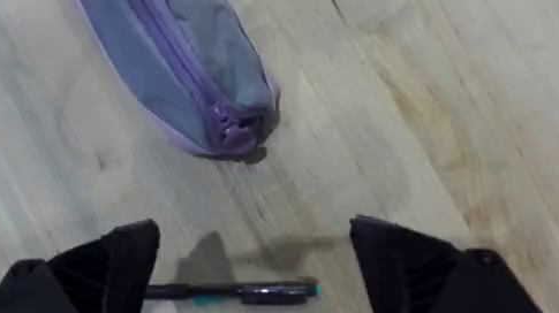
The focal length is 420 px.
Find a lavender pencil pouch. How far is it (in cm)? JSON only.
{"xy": [184, 59], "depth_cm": 22.7}
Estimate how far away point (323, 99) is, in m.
0.307
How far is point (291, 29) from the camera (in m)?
0.311
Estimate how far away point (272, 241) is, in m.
0.307
